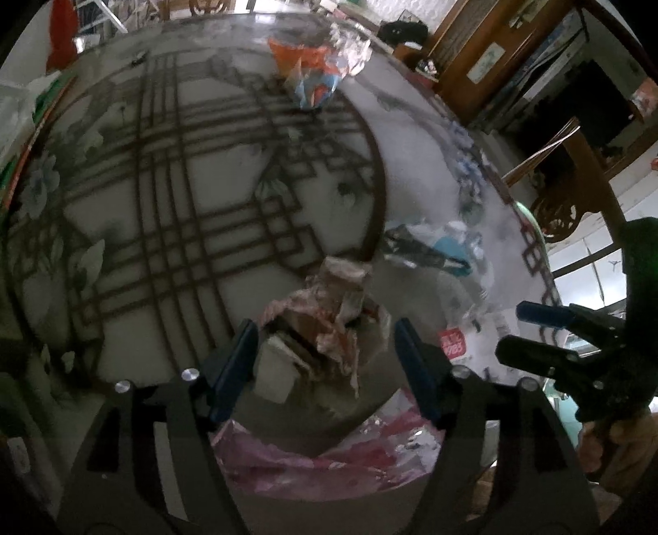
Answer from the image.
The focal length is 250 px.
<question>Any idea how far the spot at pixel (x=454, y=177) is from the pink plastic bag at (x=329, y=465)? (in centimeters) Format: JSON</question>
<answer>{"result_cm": 31.6}</answer>
